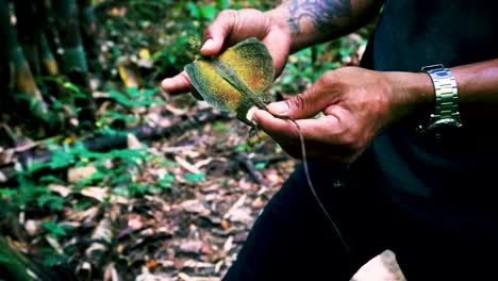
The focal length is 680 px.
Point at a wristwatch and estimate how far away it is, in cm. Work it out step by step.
Position in the image: (443, 103)
Opposite edges: (441, 64), (442, 136)
Span in the image = √((442 - 441)² + (136 - 64)²) = 72 px
True span ≈ 6.5 cm
Distance = focal length · true span / span in the image = 680 · 6.5 / 72 = 61.4 cm
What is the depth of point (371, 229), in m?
0.742
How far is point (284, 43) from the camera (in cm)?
79.7
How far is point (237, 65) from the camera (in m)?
0.760
